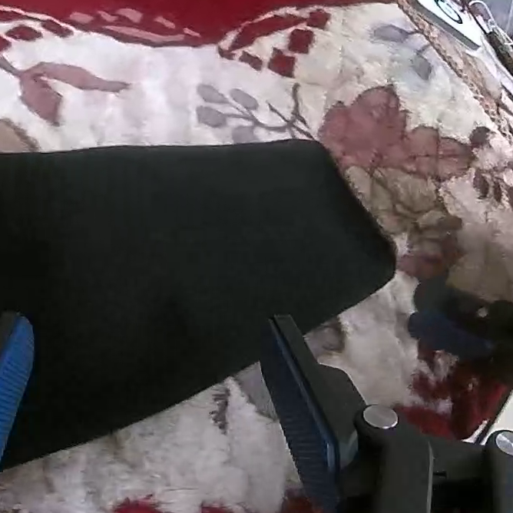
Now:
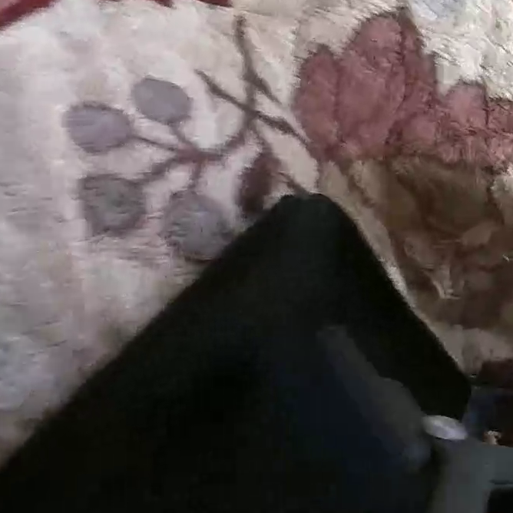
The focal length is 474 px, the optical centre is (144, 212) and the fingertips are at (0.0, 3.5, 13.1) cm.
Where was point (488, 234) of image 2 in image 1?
[436, 218]
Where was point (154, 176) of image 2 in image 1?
[233, 117]
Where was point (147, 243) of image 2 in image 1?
[223, 133]
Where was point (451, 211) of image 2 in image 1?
[411, 202]
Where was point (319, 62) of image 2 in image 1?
[337, 111]
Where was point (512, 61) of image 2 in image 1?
[460, 117]
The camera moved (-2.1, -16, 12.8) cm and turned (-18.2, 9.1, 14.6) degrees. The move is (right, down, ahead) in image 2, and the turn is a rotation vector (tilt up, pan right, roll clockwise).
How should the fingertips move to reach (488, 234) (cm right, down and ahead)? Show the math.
In image 1: (436, 218)
Lens distortion: too large to triangulate
Estimated depth ≈ 19.7 cm
Right of the camera ≈ 17.7 cm
Down from the camera ≈ 1.1 cm
From the fingertips = (right, down, depth) - fingertips = (17.7, 1.1, 19.7) - (0.0, 3.5, 13.1) = (17.7, -2.4, 6.6) cm
Would closing now pinch that exact spot? no
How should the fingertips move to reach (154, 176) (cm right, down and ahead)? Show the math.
In image 1: (233, 117)
Lens distortion: small
With the camera's turn undone = (233, 117) rotated by (18.2, -9.1, -14.6) degrees = (113, -65)
Disparity in y = -65 - 176 = -241 px
Pixels from centre = -65 - 212 = -277 px
Depth = (focal length · move down - pixels from centre · move ahead) / disparity = (474 · (-16) - (-277) · 12.8) / (-241) = (-7584 - (-3545.6)) / (-241) = -4038.4 / (-241) = 16.8 cm
Right of the camera = (x - centre x) · depth / focal length = (154 - 144) · 16.8 / 474 = 0.4 cm
Down from the camera = (y - centre y) · depth / focal length = (176 - 212) · 16.8 / 474 = -1.3 cm
From the fingertips = (right, down, depth) - fingertips = (0.4, -1.3, 16.8) - (0.0, 3.5, 13.1) = (0.4, -4.8, 3.7) cm
Would closing now pinch that exact spot? no
